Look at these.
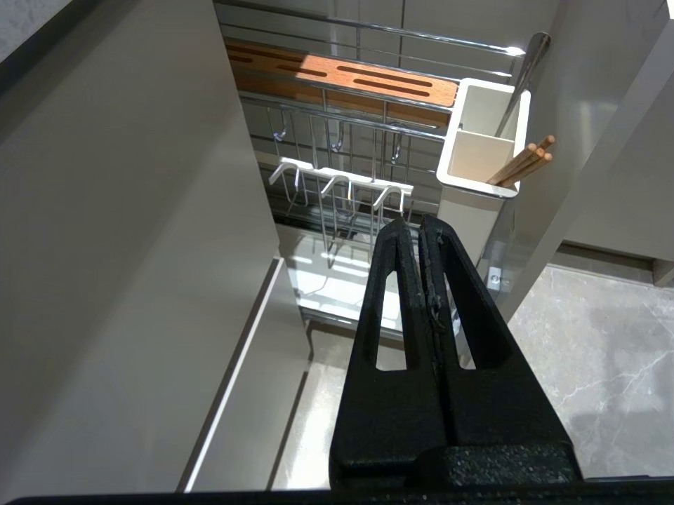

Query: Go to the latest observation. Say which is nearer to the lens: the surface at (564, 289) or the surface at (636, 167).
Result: The surface at (636, 167).
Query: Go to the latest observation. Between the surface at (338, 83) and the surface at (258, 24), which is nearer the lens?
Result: The surface at (338, 83).
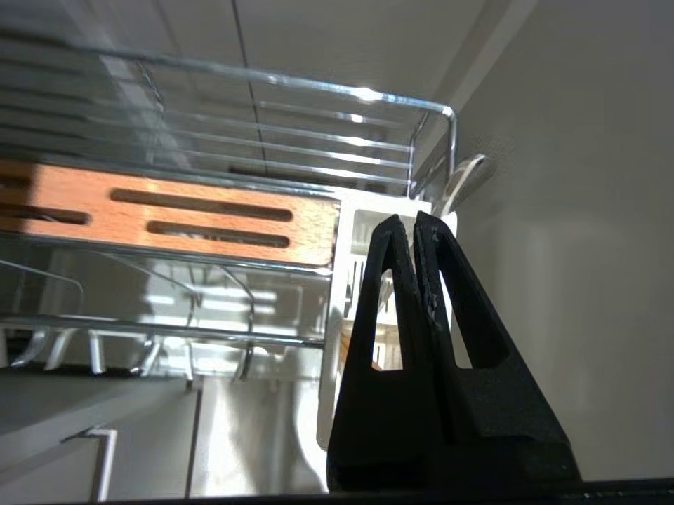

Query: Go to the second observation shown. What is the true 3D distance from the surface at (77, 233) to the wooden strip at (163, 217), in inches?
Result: 2.2 inches.
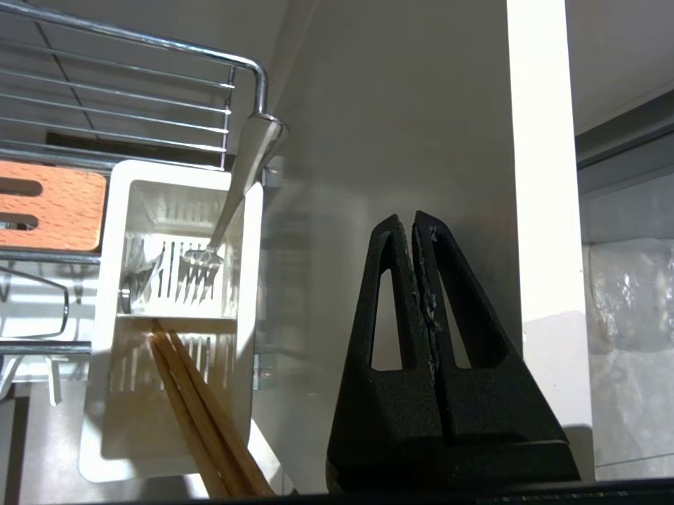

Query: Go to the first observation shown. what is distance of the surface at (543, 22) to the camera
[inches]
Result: 23.4 inches.
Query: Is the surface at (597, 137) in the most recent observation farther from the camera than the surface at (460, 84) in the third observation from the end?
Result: Yes.
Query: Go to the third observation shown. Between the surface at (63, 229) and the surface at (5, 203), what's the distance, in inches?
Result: 1.2 inches.
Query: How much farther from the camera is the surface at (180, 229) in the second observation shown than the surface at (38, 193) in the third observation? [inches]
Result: 1.8 inches.
